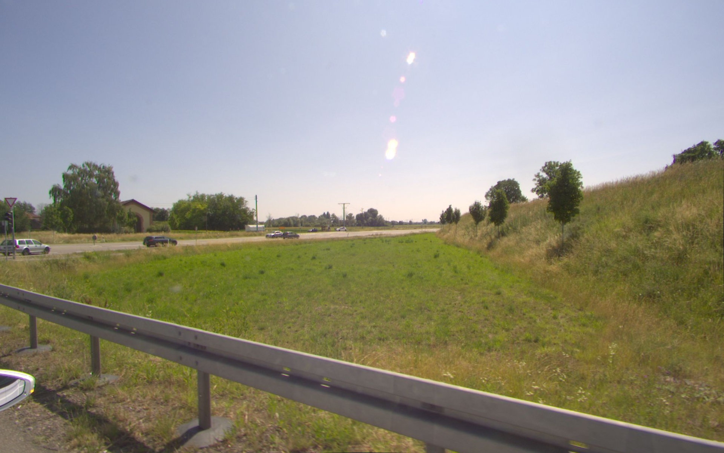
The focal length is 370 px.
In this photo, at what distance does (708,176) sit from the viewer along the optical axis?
19.7 meters

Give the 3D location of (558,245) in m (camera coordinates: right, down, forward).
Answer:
(12.91, 0.79, 24.40)

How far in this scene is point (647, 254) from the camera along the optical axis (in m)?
16.1

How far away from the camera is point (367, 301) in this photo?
17619mm

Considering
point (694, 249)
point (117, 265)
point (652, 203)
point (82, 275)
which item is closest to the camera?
point (694, 249)

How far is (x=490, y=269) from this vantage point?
2808cm

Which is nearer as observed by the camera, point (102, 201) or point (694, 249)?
point (694, 249)

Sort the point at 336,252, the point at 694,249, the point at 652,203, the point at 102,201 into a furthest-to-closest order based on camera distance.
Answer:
the point at 102,201, the point at 336,252, the point at 652,203, the point at 694,249

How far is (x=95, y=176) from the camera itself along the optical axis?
80.0 m

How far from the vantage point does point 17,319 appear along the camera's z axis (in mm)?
6777

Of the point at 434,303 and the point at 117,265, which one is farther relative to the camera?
the point at 117,265

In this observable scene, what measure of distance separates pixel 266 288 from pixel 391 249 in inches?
1216

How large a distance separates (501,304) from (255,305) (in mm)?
11075

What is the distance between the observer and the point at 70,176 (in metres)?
77.2

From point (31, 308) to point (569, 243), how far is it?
84.3 ft

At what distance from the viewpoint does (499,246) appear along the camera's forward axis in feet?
120

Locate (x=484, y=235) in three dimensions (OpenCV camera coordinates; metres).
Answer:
(15.68, 0.24, 47.66)

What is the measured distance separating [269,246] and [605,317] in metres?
49.6

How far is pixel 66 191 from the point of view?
76141 mm

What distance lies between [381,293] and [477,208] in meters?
37.1

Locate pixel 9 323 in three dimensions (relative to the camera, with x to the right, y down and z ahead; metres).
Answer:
(-6.32, 1.55, 6.62)

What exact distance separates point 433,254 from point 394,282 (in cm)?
2033

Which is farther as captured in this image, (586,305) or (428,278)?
(428,278)
